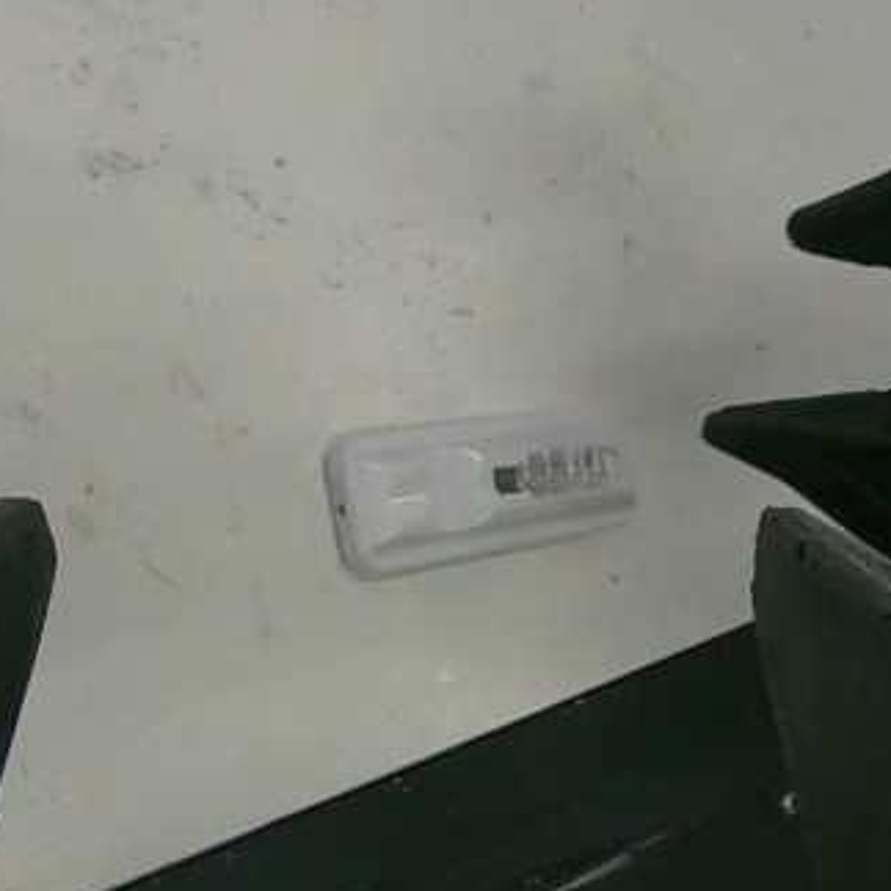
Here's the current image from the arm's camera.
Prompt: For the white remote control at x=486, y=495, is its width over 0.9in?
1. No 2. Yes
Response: 2

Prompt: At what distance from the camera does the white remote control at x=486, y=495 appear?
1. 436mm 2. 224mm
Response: 1

